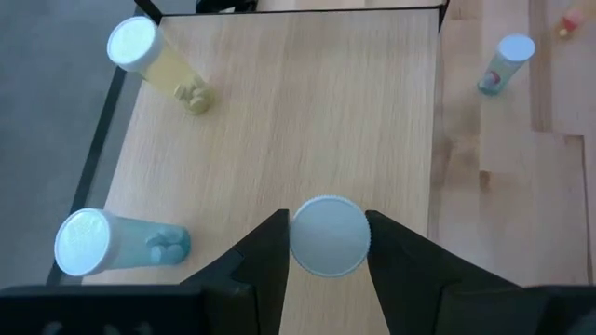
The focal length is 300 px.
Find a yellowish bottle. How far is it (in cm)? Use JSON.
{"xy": [142, 52], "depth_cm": 13.9}
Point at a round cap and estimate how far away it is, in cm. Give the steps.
Position in the image: (330, 229)
Endpoints: (330, 195), (330, 276)
Span in pixels = 276 − 195 = 81 px
Actual span ≈ 2.6 cm
Distance = focal length × actual span ÷ span in pixels = 300 × 2.6 ÷ 81 = 9.6 cm
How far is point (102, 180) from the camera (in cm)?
141.5
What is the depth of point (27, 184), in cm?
150.2
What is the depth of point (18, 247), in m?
1.424
